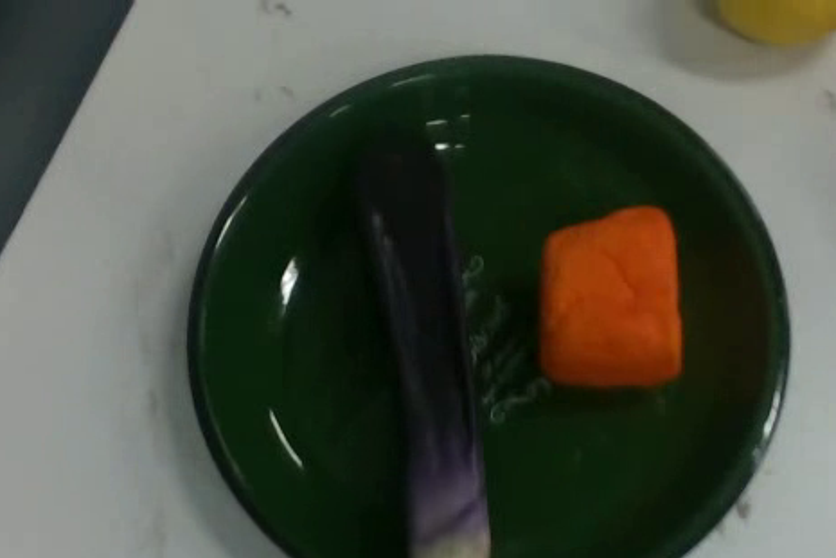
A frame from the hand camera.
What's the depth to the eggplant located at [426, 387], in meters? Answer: 0.383 meters
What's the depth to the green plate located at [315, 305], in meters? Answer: 0.435 meters
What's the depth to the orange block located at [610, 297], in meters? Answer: 0.379 meters
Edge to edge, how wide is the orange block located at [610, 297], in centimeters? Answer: 4.7 centimeters
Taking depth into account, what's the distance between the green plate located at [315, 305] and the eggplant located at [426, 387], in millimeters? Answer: 76 millimeters
